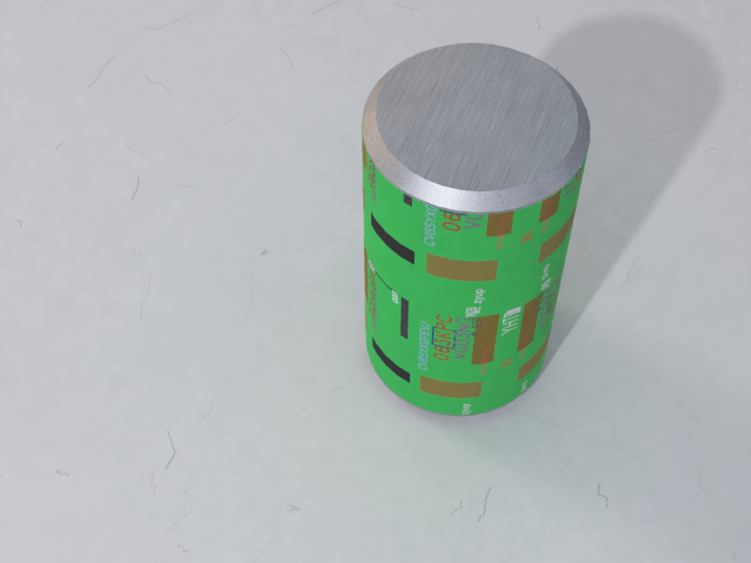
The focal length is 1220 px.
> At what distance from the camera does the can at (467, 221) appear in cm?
33.8 cm from the camera.
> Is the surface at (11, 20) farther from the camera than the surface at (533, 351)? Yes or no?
Yes
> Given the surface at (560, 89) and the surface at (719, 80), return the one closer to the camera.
The surface at (560, 89), by the look of it.
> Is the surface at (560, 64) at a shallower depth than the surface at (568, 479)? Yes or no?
No
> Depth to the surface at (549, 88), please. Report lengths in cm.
35.6 cm.
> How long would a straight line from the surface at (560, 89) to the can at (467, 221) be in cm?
Straight line: 5.2 cm.
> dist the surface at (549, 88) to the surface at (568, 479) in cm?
About 13.9 cm apart.
